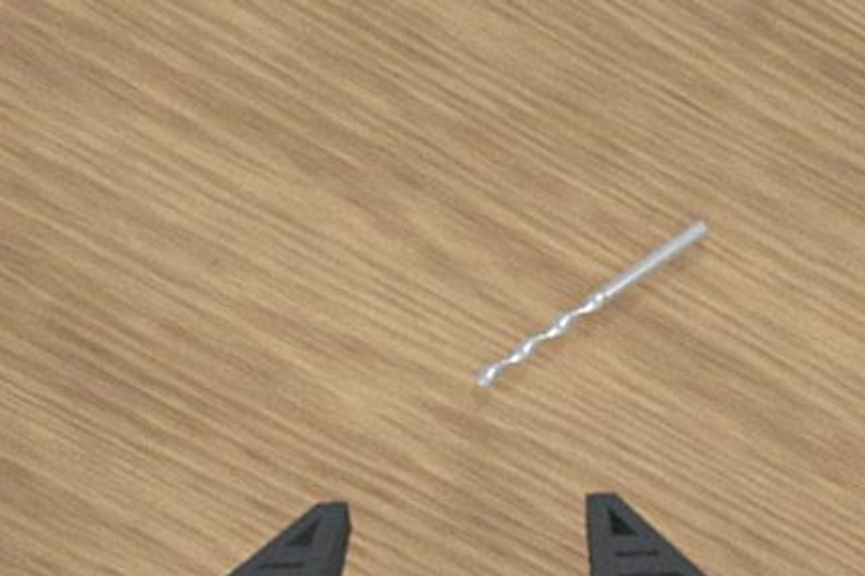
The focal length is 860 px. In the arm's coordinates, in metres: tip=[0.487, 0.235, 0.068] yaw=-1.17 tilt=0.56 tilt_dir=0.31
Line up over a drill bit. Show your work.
Drill bit: pixel (599, 298)
Going straight down, the gripper lands at: (480, 448)
Gap right in the picture ≈ 0.031 m
Gap up in the picture ≈ 0.037 m
Picture right, in the arm's axes = (cos(yaw), sin(yaw)) = (cos(-1.17), sin(-1.17)) = (0.390, -0.921)
Picture up, in the arm's axes = (-sin(yaw), cos(yaw)) = (0.921, 0.390)
Move = gap right × picture right + gap up × picture up = 0.031 × (0.390, -0.921) + 0.037 × (0.921, 0.390) = (0.046, -0.014) m
Goal = tip + move = (0.487, 0.235) + (0.046, -0.014) = (0.533, 0.221) m
Distance to move = √(0.046² + (-0.014)²) = 0.048 m
Already lined up (within 0.02 m)? 0.048 ≥ 0.02, so no
